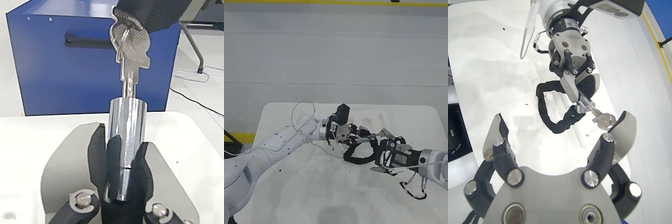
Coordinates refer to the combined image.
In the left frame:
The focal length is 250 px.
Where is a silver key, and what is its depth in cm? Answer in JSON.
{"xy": [131, 51], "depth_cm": 13.2}
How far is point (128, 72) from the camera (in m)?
0.132
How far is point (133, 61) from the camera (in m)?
0.133
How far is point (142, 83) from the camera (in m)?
0.663
